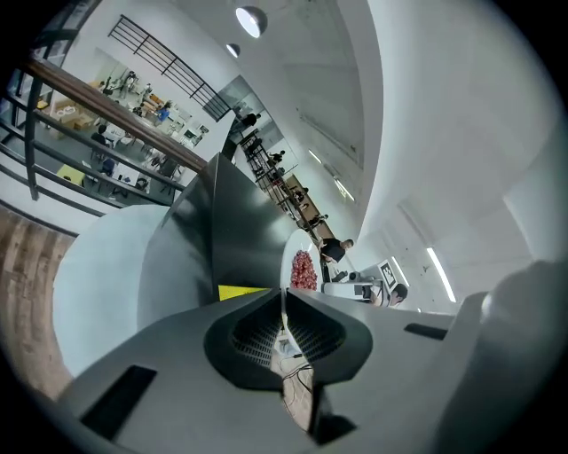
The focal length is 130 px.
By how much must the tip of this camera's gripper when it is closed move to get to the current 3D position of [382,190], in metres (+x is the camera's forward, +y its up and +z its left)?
(1.597, 0.549, -1.513)

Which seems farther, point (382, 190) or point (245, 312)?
point (382, 190)

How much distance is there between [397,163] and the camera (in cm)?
122.0

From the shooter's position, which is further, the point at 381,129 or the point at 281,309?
the point at 381,129

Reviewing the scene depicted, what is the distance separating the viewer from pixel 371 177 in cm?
137.4

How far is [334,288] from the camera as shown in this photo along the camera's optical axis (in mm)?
203

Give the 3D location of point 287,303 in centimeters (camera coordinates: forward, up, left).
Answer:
(9.8, -6.4, -0.5)

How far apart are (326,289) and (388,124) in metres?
1.22

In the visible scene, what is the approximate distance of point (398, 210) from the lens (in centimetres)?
298.9

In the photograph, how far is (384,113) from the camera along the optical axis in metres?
0.62

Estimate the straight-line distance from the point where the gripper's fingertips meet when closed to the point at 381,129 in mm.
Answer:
1230

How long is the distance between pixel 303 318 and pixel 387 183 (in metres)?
2.19

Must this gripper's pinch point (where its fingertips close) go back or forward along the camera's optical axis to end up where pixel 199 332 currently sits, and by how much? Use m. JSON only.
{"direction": "back", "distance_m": 0.064}

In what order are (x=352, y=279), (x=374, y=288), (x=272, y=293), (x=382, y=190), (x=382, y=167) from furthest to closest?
(x=382, y=190) > (x=382, y=167) > (x=352, y=279) > (x=374, y=288) > (x=272, y=293)

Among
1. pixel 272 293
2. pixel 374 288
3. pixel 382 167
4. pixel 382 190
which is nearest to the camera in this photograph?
pixel 272 293

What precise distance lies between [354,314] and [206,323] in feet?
0.24

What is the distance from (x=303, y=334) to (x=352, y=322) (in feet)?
0.15

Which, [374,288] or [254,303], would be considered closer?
[254,303]

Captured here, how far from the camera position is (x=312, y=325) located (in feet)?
0.23

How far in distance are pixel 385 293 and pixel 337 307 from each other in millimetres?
231

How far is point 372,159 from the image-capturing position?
112.1cm

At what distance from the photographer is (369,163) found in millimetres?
1223

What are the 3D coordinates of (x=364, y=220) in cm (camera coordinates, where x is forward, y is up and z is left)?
(262.0, 6.3, -178.0)

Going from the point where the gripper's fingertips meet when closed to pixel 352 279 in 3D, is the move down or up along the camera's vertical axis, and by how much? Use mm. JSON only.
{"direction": "down", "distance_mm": 70}

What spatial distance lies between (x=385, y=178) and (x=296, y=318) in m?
1.98

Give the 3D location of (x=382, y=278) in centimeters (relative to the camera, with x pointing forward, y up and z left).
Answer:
(21.0, -10.6, -19.3)

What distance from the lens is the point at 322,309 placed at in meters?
0.07
